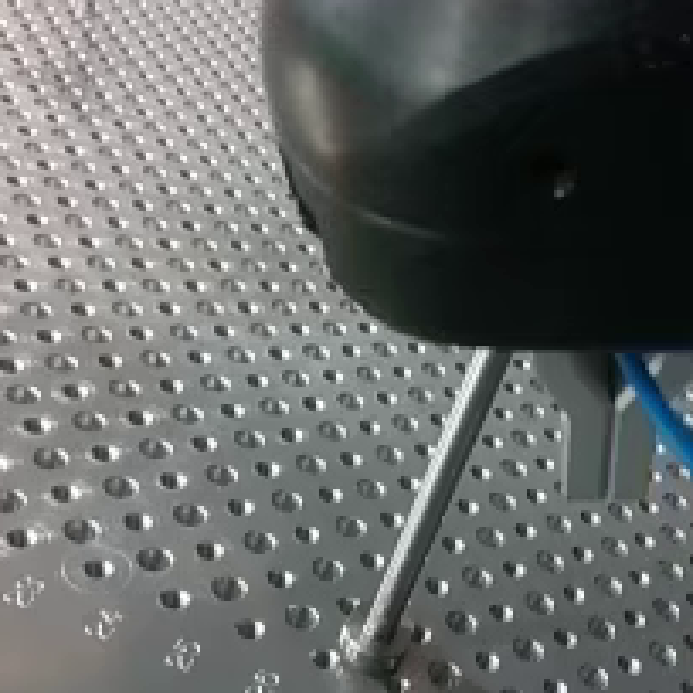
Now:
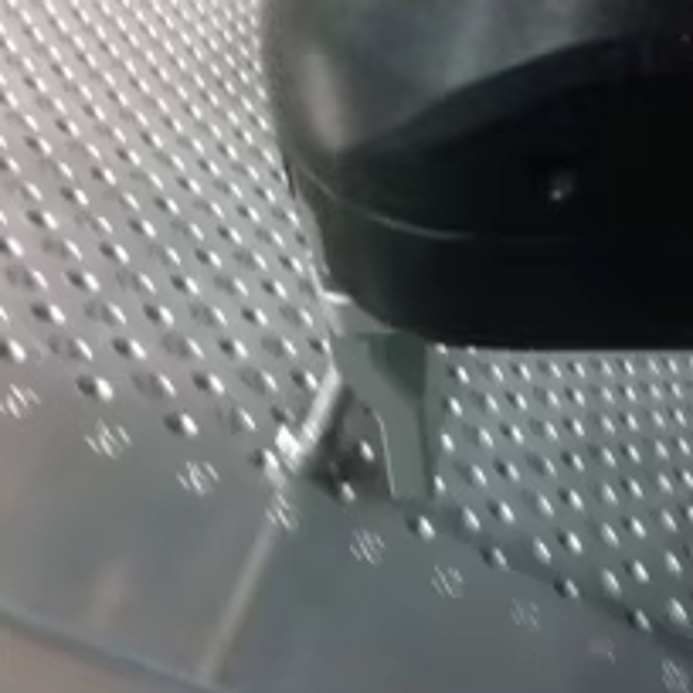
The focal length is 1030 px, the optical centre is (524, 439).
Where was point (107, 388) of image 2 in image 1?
[186, 599]
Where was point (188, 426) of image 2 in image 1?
[258, 629]
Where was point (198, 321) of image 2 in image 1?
[278, 509]
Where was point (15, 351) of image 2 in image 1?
[105, 568]
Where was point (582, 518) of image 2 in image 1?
[640, 687]
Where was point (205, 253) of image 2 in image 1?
[288, 429]
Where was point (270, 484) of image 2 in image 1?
[331, 688]
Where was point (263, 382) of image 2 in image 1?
[333, 570]
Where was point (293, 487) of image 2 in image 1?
[353, 687]
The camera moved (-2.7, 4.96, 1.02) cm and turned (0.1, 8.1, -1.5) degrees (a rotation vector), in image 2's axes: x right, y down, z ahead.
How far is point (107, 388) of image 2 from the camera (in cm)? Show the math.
Match in image 1: (186, 599)
Lens distortion: small
With the camera's turn undone = (186, 599) rotated by (-0.1, -8.1, 1.5) degrees = (11, 599)
Disparity in y = 599 − 388 = 211 px
Pixels from centre = 599 − 439 = 160 px
Depth = (focal length × move down − pixels from centre × move ahead) ÷ disparity = (1030 × 4.96 − 160 × 1.02) ÷ 211 = (5108.8 − 163.2) ÷ 211 = 4945.6 ÷ 211 = 23.4 cm
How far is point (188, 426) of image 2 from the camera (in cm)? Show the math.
Match in image 1: (258, 629)
Lens distortion: small
With the camera's turn undone = (258, 629) rotated by (-0.1, -8.1, 1.5) degrees = (90, 631)
Disparity in y = 631 − 426 = 205 px
Pixels from centre = 631 − 439 = 192 px
Depth = (focal length × move down − pixels from centre × move ahead) ÷ disparity = (1030 × 4.96 − 192 × 1.02) ÷ 205 = (5108.8 − 195.84) ÷ 205 = 4912.96 ÷ 205 = 24.0 cm
